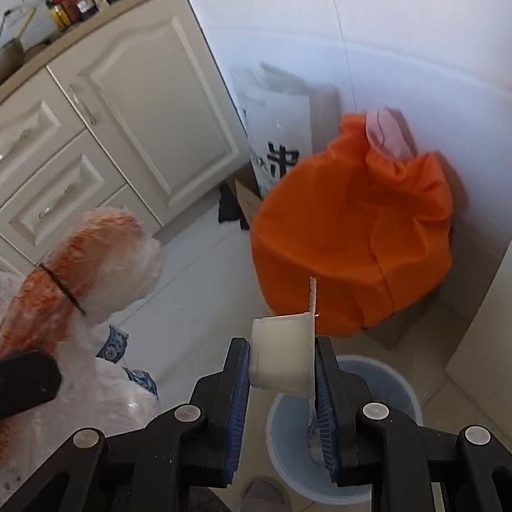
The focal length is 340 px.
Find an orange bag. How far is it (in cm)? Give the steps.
Location: (356, 229)
Endpoints: (291, 168), (422, 298)
Span in the image = sqrt((422 - 291)**2 + (298 - 168)**2) = 185 px
Physical span ~ 29.2 cm
Distance = focal length * physical span / span in the image = 340 * 29.2 / 185 = 53.7 cm
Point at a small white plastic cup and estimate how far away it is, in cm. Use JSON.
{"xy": [282, 353], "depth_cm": 11.4}
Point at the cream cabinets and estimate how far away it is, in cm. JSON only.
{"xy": [76, 142], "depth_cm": 76.1}
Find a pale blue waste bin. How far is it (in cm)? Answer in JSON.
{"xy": [395, 383], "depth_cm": 50.4}
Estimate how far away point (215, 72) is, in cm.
89.6
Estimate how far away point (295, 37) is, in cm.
54.2
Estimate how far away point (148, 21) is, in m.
0.676
